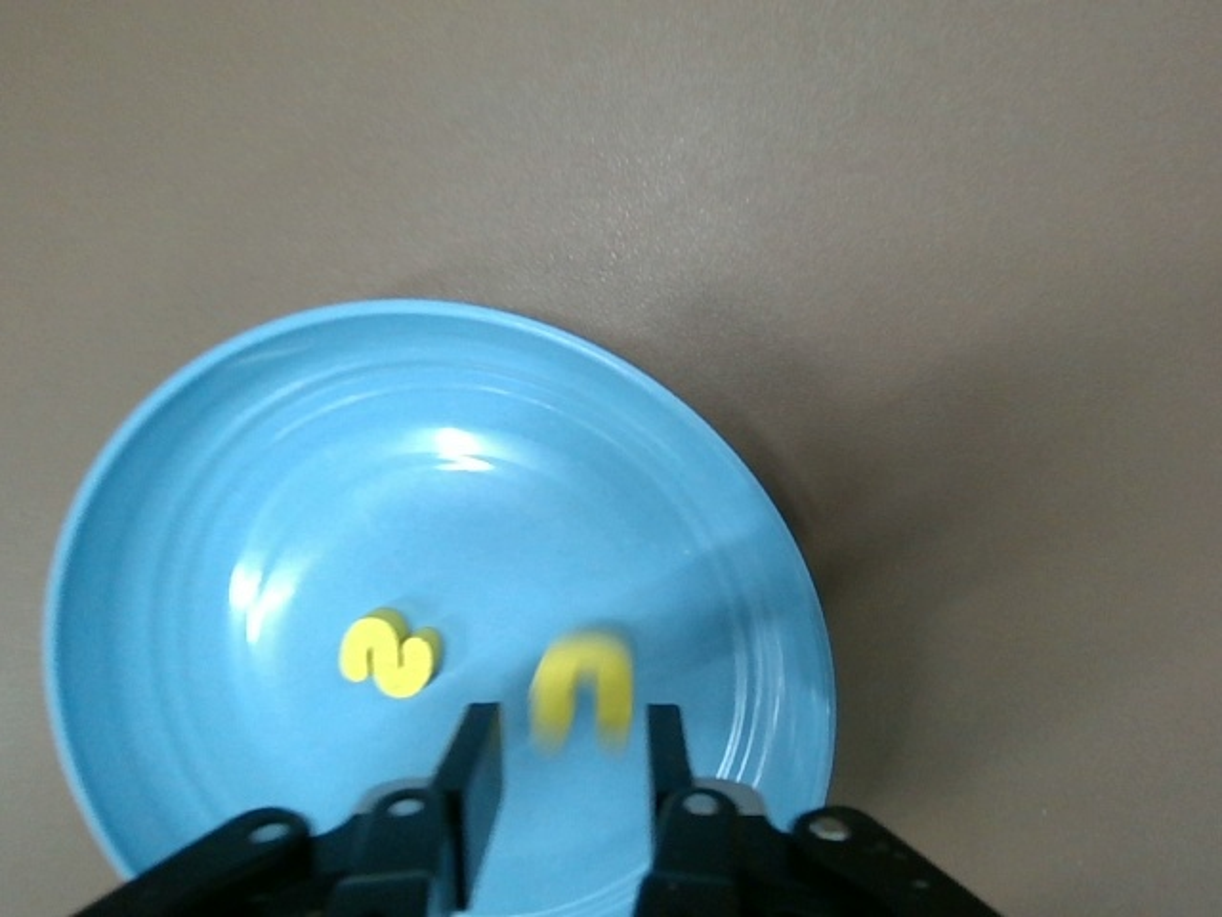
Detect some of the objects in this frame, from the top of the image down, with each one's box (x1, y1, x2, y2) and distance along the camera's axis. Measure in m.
- blue plate: [46, 300, 832, 915], 0.189 m
- yellow letter: [340, 608, 441, 697], 0.195 m
- yellow letter: [531, 632, 634, 747], 0.192 m

